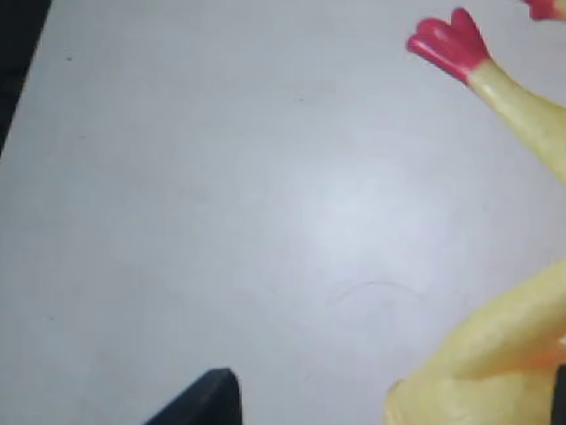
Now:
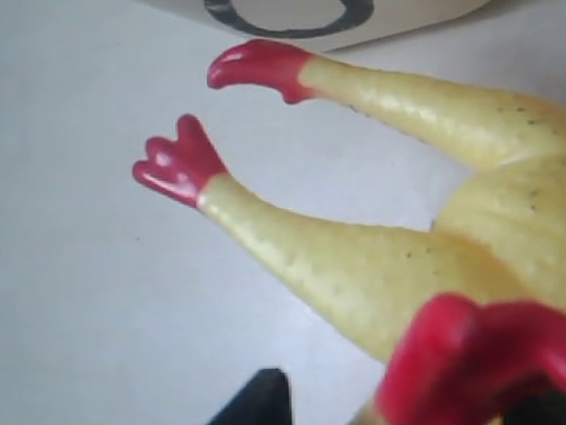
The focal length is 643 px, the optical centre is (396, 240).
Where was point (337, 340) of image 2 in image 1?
[480, 225]
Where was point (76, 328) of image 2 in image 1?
[221, 167]
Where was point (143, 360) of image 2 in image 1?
[285, 205]
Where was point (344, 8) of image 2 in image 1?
out of view
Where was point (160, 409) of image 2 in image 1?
[293, 249]
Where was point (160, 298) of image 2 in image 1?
[313, 158]
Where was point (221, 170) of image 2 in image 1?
[488, 58]
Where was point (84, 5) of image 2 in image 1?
out of view
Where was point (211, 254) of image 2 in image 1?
[374, 131]
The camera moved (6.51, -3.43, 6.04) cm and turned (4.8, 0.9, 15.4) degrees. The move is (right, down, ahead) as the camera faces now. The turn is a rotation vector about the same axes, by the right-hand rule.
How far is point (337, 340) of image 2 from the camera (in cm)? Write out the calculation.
In image 1: (480, 225)
Lens distortion: small
With the camera's turn undone = (480, 225) rotated by (-4.8, -0.9, -15.4) degrees = (470, 258)
Parallax in x = 470 − 337 = 133 px
Pixels from centre = 470 − 396 = 74 px
Depth = (focal length × move right − pixels from centre × move ahead) ÷ parallax = (643 × 6.51 − 74 × 6.04) ÷ 133 = (4185.93 − 446.96) ÷ 133 = 3738.97 ÷ 133 = 28.1 cm
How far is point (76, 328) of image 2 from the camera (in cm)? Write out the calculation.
In image 1: (221, 167)
Lens distortion: small
With the camera's turn undone = (221, 167) rotated by (-4.8, -0.9, -15.4) degrees = (205, 271)
Parallax in x = 205 − 76 = 129 px
Pixels from centre = 205 − 396 = -191 px
Depth = (focal length × move right − pixels from centre × move ahead) ÷ parallax = (643 × 6.51 − (-191) × 6.04) ÷ 129 = (4185.93 − (-1153.64)) ÷ 129 = 5339.57 ÷ 129 = 41.4 cm
